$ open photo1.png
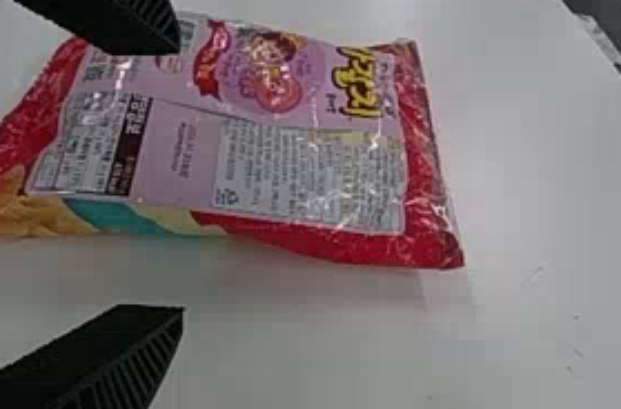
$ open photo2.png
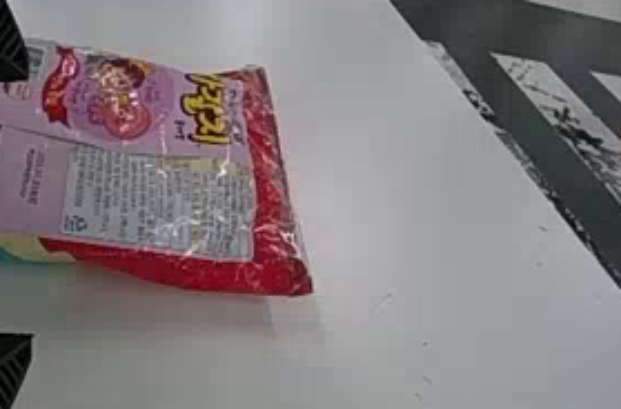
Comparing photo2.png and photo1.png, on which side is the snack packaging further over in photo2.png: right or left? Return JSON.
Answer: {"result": "left"}
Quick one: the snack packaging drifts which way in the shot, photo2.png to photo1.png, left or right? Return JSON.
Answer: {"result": "right"}
